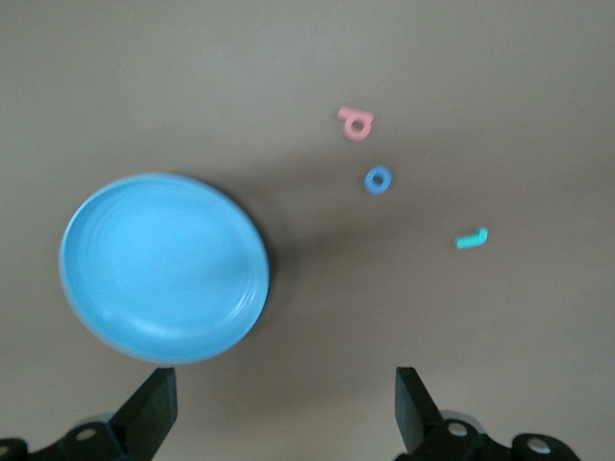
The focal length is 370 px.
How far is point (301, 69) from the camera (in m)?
0.33
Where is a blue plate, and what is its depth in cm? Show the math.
Pixel: (165, 266)
Endpoints: (60, 268), (267, 268)
Apparent size = 267 - 60 = 207 px
Real size ≈ 19.7 cm
Distance = focal length · real size / apparent size = 370 · 19.7 / 207 = 35.2 cm
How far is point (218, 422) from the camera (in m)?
0.45
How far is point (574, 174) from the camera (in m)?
0.37
